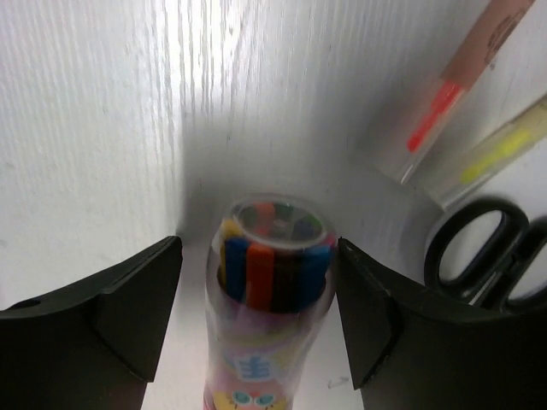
Between the pink tube at (272,286) and the grained white tabletop at (85,128), the greater distance from the camera belongs to the grained white tabletop.
The actual distance between the grained white tabletop at (85,128) and the pink tube at (272,286) is close to 99 millimeters.
The distance between the lens and pixel (176,103) is 131 millimeters.
The distance between the lens and pixel (373,111) is 128 millimeters.
